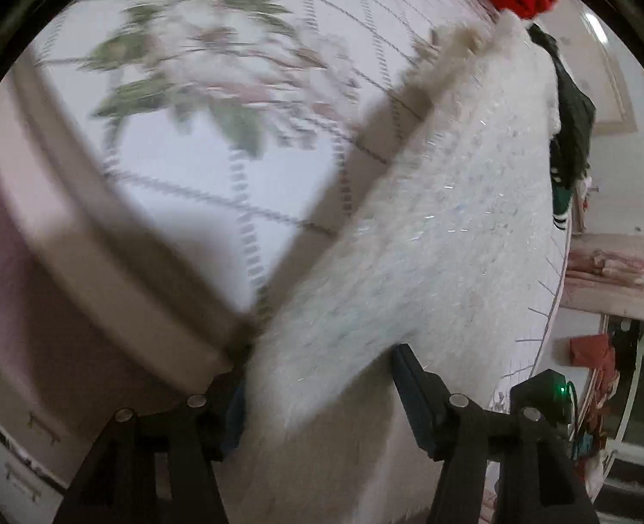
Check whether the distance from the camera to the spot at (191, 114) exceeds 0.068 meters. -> yes
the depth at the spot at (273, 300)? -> around 0.124 meters
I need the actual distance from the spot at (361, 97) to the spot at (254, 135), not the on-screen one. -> around 0.075 meters
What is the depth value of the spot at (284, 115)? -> around 0.122 meters
